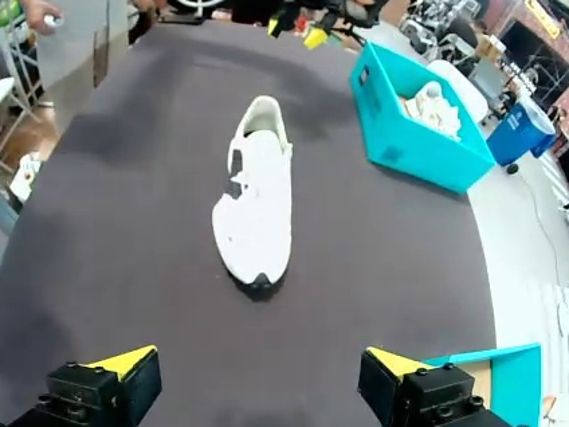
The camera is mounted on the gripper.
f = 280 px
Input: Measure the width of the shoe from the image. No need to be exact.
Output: 9 centimetres
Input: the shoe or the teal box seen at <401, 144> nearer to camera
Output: The shoe
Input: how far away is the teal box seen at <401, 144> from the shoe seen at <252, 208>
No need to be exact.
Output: 36 centimetres
